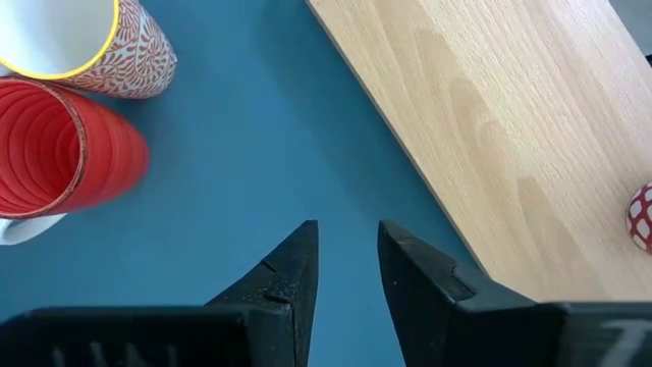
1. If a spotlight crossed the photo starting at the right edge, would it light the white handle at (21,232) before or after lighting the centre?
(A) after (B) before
A
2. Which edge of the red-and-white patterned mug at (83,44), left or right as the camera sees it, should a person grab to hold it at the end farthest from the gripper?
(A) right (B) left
B
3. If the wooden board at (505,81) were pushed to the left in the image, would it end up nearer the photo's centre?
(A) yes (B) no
A
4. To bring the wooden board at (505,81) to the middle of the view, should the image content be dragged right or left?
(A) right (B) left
B
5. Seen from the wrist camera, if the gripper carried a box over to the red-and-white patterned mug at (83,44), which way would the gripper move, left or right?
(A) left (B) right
A
